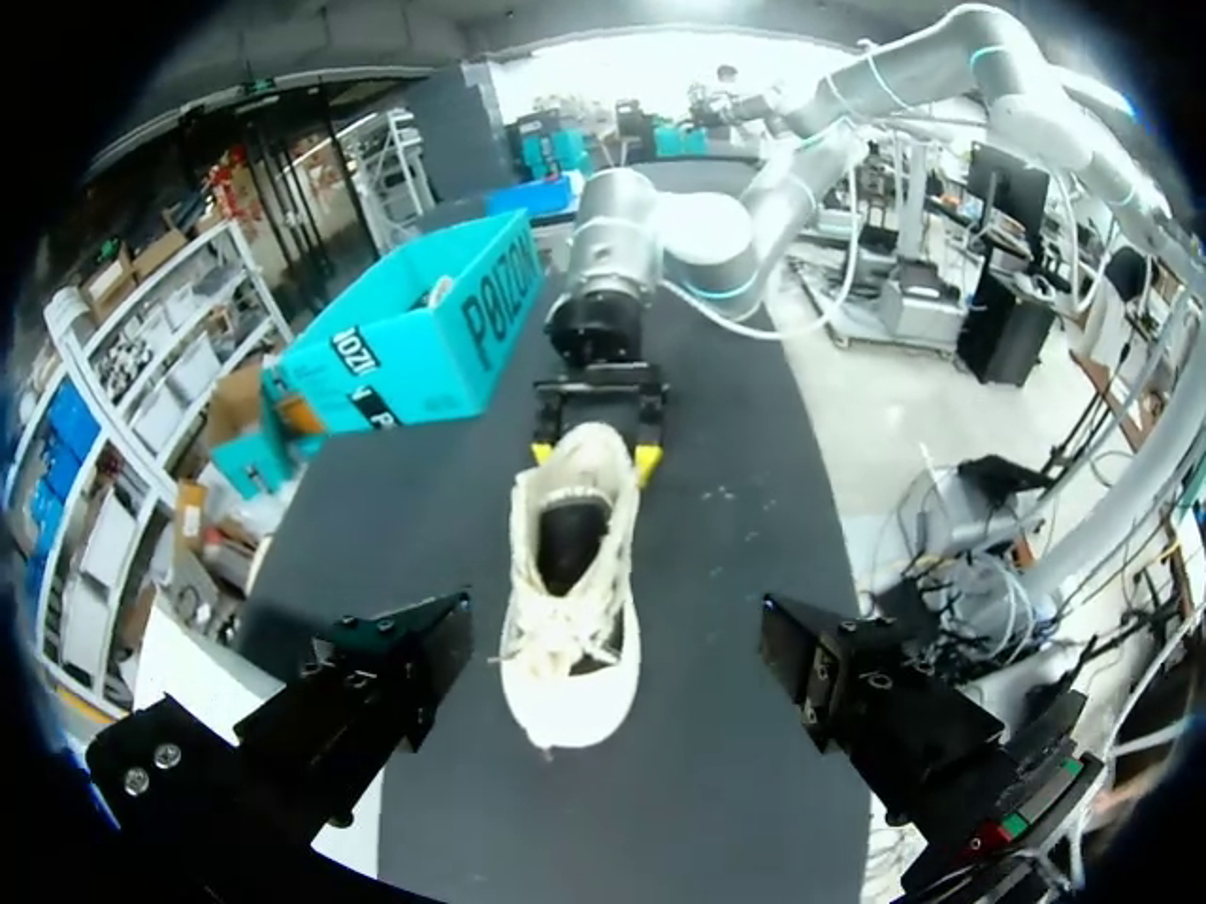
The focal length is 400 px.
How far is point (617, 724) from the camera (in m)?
0.224
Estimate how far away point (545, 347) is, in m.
0.549
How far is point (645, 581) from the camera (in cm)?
31.2
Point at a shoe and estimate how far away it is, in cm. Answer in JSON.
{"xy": [571, 631], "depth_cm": 21.9}
